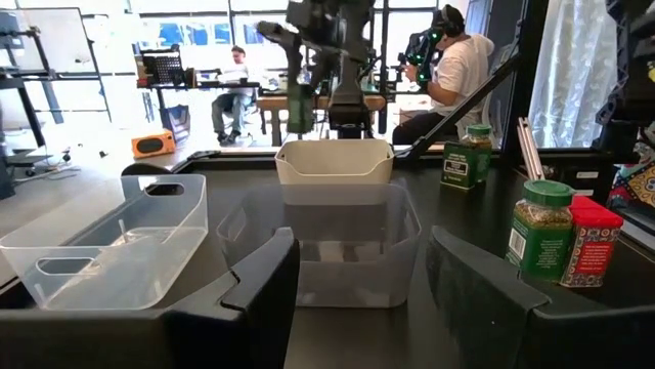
Prompt: Suppose the green-lidded jar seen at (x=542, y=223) stays put and the gripper edges left from the camera's view. Does the gap between them shrink?
1. yes
2. no
Response: 2. no

Prompt: If this picture were projected onto a translucent screen, which side would the green lid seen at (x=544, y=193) be on for someone watching from behind it: left or right?
1. left
2. right
Response: 1. left

Prompt: Should someone who says the green-lidded jar appears left of the gripper in the wrist camera view be corrected?
1. yes
2. no
Response: 1. yes

